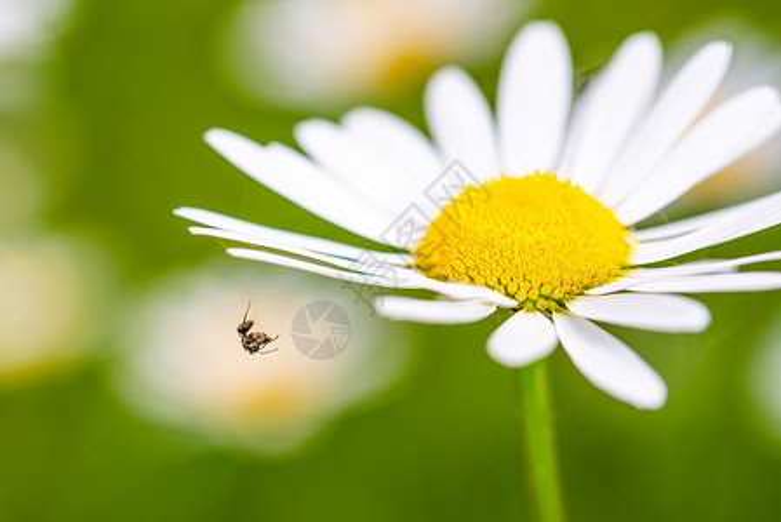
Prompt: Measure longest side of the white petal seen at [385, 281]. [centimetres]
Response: approximately 2.2 cm

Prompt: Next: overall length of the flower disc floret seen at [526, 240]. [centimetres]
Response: approximately 1.7 cm

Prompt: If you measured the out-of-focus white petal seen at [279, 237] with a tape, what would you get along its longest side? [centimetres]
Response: approximately 1.8 cm

